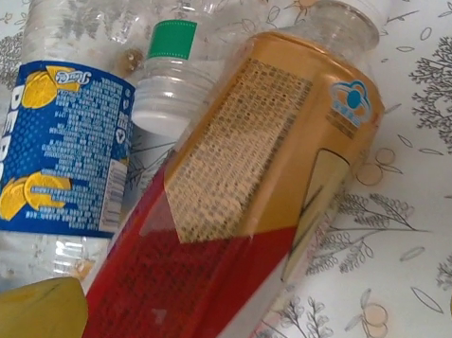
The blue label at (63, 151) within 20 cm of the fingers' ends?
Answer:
yes
